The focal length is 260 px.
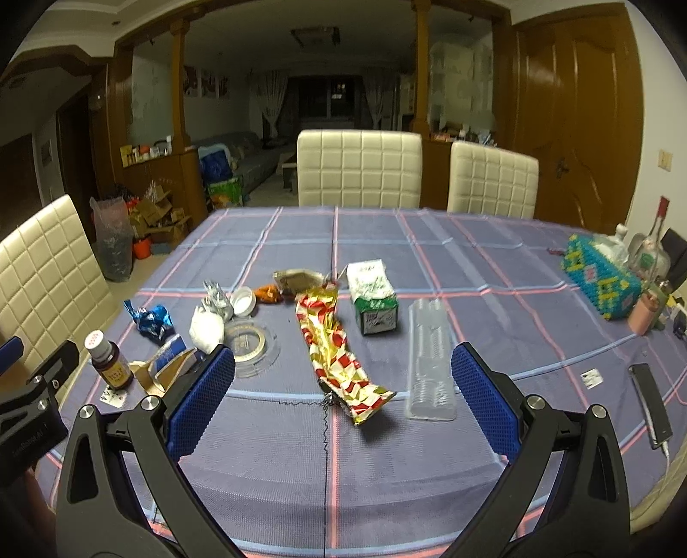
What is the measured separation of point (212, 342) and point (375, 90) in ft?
19.805

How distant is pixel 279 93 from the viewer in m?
4.723

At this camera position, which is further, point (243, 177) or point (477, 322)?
point (243, 177)

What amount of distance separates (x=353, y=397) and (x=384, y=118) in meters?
6.000

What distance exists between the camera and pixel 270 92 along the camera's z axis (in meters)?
4.685

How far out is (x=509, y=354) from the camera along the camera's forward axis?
278 mm

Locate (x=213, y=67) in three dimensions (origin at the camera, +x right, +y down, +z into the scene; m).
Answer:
(-2.170, -3.475, 2.994)

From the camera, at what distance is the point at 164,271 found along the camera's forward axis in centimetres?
42.8

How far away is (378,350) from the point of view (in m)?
0.296

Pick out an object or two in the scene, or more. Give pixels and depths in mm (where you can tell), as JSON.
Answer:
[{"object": "black phone", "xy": [651, 406]}, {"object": "beaded tissue box", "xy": [601, 277]}, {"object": "table", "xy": [494, 258], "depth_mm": 485}, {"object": "clear plastic tray", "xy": [430, 365]}, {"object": "clear round lid", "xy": [251, 344]}]

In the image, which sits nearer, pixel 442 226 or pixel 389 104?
pixel 442 226

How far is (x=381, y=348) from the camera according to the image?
0.981 ft

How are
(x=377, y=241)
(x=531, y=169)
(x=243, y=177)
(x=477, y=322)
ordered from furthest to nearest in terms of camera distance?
(x=243, y=177) → (x=531, y=169) → (x=377, y=241) → (x=477, y=322)

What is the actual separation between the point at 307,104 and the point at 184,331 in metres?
6.163

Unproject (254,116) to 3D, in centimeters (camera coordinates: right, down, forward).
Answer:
(-198.7, -355.5, 494.4)

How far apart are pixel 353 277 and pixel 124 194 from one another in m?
2.681

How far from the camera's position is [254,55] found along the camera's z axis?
3.473m

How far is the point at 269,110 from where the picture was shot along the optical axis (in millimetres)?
4902
